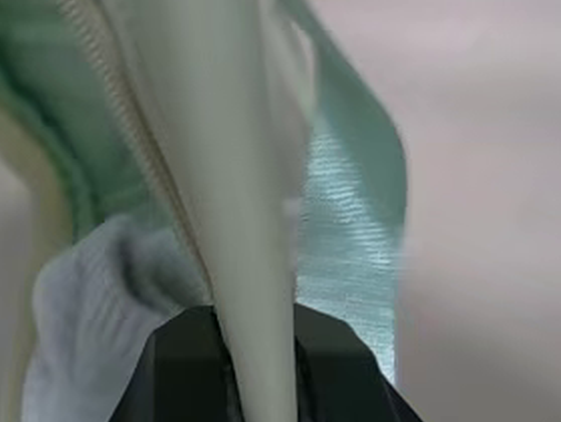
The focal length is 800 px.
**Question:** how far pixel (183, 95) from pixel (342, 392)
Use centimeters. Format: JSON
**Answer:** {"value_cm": 3.1}

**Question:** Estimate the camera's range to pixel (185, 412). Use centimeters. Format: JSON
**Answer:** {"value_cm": 6.1}

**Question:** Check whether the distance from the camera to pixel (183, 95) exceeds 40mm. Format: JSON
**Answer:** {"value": true}

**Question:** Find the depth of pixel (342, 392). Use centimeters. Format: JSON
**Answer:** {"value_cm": 7.0}

